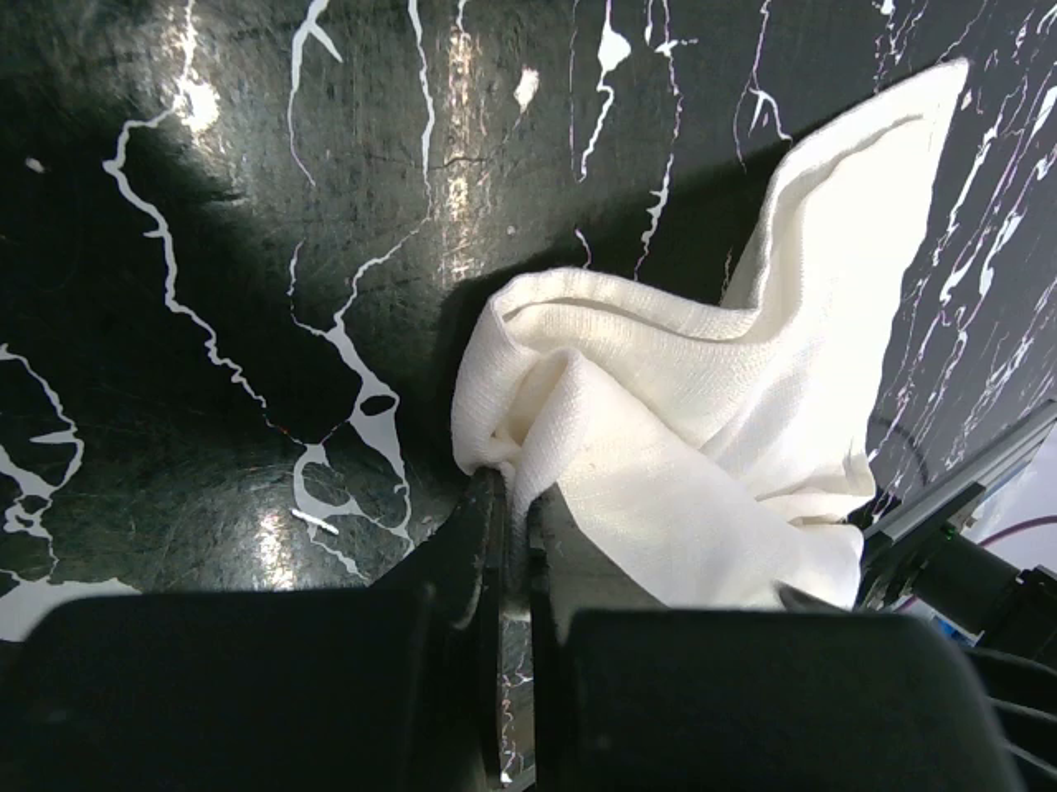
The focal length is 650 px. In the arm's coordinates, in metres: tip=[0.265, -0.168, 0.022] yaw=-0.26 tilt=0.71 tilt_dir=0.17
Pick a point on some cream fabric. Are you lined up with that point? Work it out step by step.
Cream fabric: at (696, 429)
Where the gripper would land if lowered straight down: (491, 457)
Gap right in the picture ~ 0.059 m
Gap up in the picture ~ -0.008 m, ignoring height (the point only appears above the landing spot because of the viewpoint)
Picture right, in the arm's axes = (cos(yaw), sin(yaw)) = (cos(-0.26), sin(-0.26)) = (0.966, -0.257)
Picture up, in the arm's axes = (-sin(yaw), cos(yaw)) = (0.257, 0.966)
Move = gap right * picture right + gap up * picture up = 0.059 * (0.966, -0.257) + (-0.008) * (0.257, 0.966) = (0.055, -0.023) m
Goal = tip + move = (0.265, -0.168) + (0.055, -0.023) = (0.320, -0.191) m
Distance to move = sqrt(0.055**2 + (-0.023)**2) = 0.060 m
Lined up (within 0.02 m)? 0.060 >= 0.02, so no
